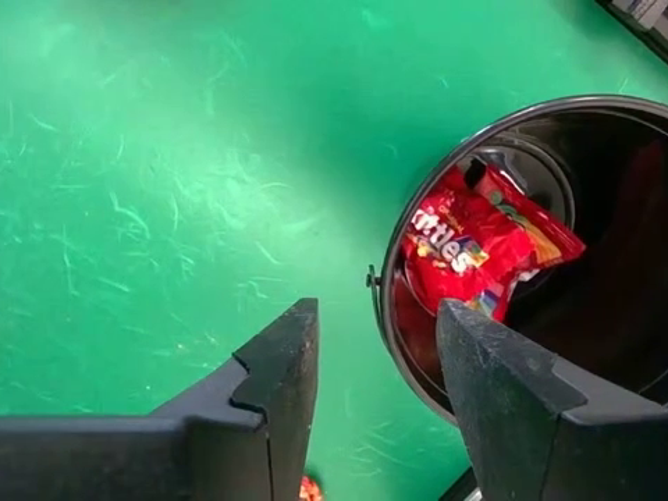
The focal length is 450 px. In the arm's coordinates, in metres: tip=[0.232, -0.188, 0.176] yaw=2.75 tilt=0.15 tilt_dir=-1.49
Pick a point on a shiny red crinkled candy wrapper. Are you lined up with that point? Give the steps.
Shiny red crinkled candy wrapper: at (468, 248)
Where the gripper would land: (388, 261)
Gap right in the picture ≈ 0.045 m
Gap up in the picture ≈ -0.011 m, after correcting for the viewing angle (in raw pixels, the point is above the landing spot)
Picture right, in the arm's axes = (cos(yaw), sin(yaw)) = (cos(2.75), sin(2.75)) = (-0.924, 0.382)
Picture up, in the arm's axes = (-sin(yaw), cos(yaw)) = (-0.382, -0.924)
Move = gap right · picture right + gap up · picture up = 0.045 · (-0.924, 0.382) + (-0.011) · (-0.382, -0.924) = (-0.037, 0.027) m
New position = tip + move = (0.232, -0.188) + (-0.037, 0.027) = (0.195, -0.161) m
Length of the move = √((-0.037)² + 0.027²) = 0.046 m
Lined up (within 0.02 m)? 0.046 ≥ 0.02, so no
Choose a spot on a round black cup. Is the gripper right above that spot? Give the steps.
Round black cup: at (638, 311)
Where the gripper would land: (388, 261)
Gap right in the picture ≈ 0.129 m
Gap up in the picture ≈ -0.038 m
Picture right, in the arm's axes = (cos(yaw), sin(yaw)) = (cos(2.75), sin(2.75)) = (-0.924, 0.382)
Picture up, in the arm's axes = (-sin(yaw), cos(yaw)) = (-0.382, -0.924)
Move = gap right · picture right + gap up · picture up = 0.129 · (-0.924, 0.382) + (-0.038) · (-0.382, -0.924) = (-0.105, 0.084) m
New position = tip + move = (0.232, -0.188) + (-0.105, 0.084) = (0.127, -0.104) m
Length of the move = √((-0.105)² + 0.084²) = 0.134 m
Lined up (within 0.02 m)? 0.134 ≥ 0.02, so no
